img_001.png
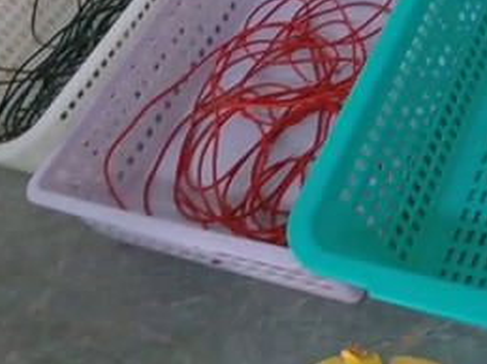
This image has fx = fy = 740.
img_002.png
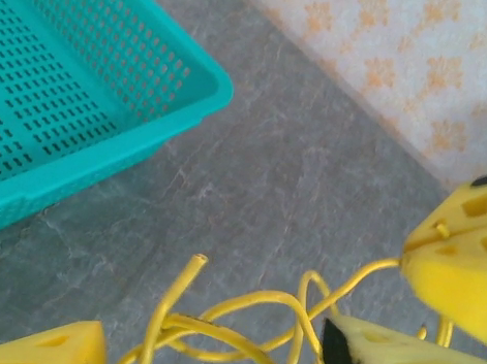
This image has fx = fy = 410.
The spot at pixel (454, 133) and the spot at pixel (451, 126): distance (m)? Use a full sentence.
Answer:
Measured in 3D, the distance from the spot at pixel (454, 133) to the spot at pixel (451, 126) is 0.012 metres.
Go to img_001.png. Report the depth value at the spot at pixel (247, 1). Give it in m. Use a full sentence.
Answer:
The distance from the camera to the spot at pixel (247, 1) is 0.691 metres.
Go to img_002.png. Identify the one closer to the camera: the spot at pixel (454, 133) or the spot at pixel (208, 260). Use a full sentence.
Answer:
Of the spot at pixel (454, 133) and the spot at pixel (208, 260), nearest the camera position is the spot at pixel (208, 260).
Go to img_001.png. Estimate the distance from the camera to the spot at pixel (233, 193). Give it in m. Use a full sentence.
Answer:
The spot at pixel (233, 193) appears at a camera distance of 0.573 metres.
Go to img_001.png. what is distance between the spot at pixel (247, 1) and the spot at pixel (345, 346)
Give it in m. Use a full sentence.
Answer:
distance from the spot at pixel (247, 1) to the spot at pixel (345, 346) is roughly 0.361 metres
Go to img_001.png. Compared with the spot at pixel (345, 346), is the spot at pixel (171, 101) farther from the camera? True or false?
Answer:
True
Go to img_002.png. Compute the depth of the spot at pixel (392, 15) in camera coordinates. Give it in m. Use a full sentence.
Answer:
The camera sees the spot at pixel (392, 15) at a depth of 0.630 metres.
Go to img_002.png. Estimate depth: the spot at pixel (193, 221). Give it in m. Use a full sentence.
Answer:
Seen from the camera, the spot at pixel (193, 221) lies at a depth of 0.372 metres.
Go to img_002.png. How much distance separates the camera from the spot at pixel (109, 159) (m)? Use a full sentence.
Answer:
The spot at pixel (109, 159) sits 0.240 metres from the camera.
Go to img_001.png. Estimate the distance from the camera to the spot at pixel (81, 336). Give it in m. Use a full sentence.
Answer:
Relative to the camera, the spot at pixel (81, 336) sits at a depth of 0.572 metres.
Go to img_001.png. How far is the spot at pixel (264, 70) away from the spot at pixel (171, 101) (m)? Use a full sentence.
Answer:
A string stretched from the spot at pixel (264, 70) to the spot at pixel (171, 101) would measure 0.082 metres.
